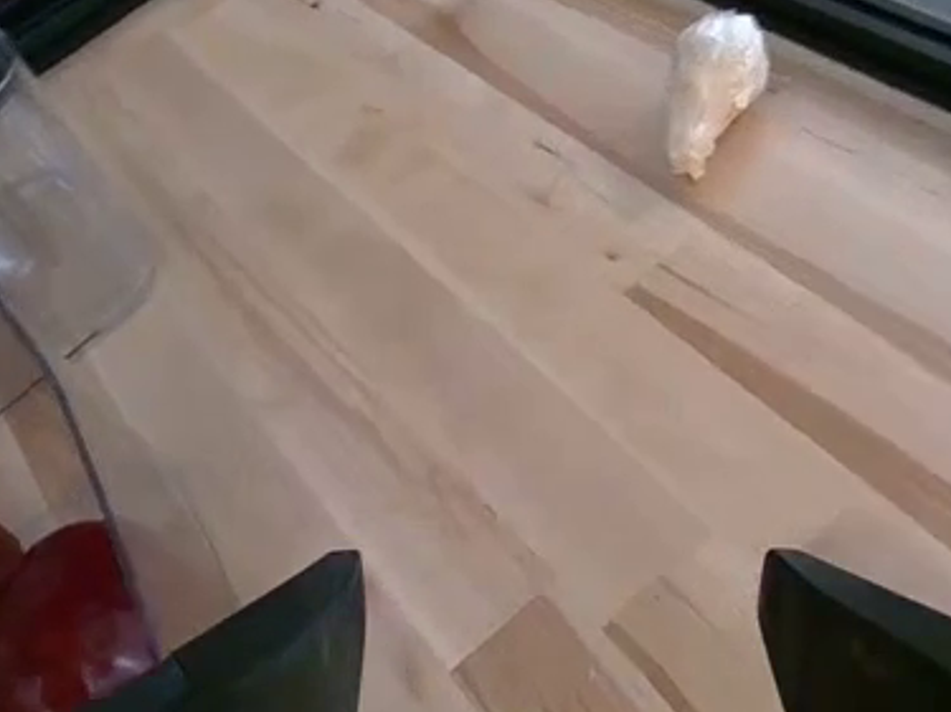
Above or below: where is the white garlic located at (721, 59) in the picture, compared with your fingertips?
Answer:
above
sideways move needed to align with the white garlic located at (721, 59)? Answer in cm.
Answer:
7.1 cm to the right
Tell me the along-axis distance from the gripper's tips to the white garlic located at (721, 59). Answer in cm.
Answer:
approx. 24.5 cm
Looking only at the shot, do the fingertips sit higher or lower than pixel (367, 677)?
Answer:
higher
